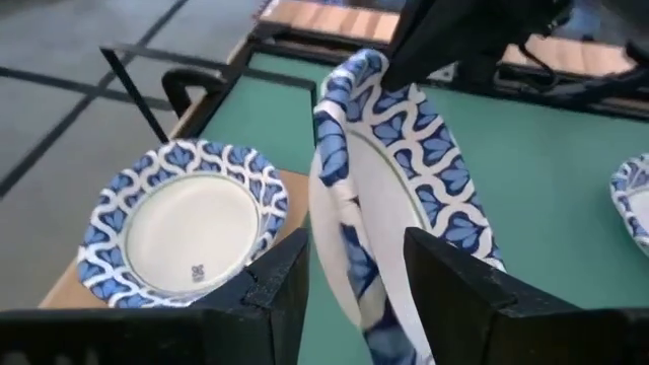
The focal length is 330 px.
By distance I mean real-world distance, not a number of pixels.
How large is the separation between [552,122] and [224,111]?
1.592ft

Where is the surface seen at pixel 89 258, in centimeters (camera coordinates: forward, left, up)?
(27.7, 20.3, -6.1)

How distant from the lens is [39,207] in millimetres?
1423

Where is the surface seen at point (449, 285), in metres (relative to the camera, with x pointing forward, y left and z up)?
(0.075, -0.028, -0.023)

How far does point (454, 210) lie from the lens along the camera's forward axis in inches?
7.49

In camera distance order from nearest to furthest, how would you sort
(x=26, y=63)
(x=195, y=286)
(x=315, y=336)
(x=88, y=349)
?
(x=88, y=349)
(x=195, y=286)
(x=315, y=336)
(x=26, y=63)

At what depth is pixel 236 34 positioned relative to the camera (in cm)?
219.1

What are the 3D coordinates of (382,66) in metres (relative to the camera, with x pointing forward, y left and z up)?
(0.169, -0.028, 0.062)

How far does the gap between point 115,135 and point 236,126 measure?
1528 millimetres

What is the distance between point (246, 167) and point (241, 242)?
0.249 ft

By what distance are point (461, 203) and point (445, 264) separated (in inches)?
4.87

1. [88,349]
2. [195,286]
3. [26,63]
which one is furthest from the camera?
[26,63]

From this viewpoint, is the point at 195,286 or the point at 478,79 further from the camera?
the point at 478,79

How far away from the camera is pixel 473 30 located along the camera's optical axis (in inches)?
5.99

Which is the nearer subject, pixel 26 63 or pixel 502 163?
pixel 502 163

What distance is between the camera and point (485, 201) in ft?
1.34

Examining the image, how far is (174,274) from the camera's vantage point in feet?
0.95

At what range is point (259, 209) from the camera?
32.3 centimetres

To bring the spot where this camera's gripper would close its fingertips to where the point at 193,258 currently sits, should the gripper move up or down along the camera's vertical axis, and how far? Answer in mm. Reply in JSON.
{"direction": "down", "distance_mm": 47}

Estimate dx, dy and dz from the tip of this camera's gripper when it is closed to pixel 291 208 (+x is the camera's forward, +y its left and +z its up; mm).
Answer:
(249, 49, -5)

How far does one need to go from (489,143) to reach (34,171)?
6.372ft

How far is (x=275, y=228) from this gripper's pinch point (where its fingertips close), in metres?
0.19

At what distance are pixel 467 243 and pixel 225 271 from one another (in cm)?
20.2

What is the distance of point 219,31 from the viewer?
7.292 ft

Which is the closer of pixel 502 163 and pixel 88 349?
pixel 88 349

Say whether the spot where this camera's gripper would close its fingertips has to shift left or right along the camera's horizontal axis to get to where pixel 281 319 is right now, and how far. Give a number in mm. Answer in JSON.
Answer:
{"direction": "left", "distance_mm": 19}

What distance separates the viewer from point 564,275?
1.165 feet
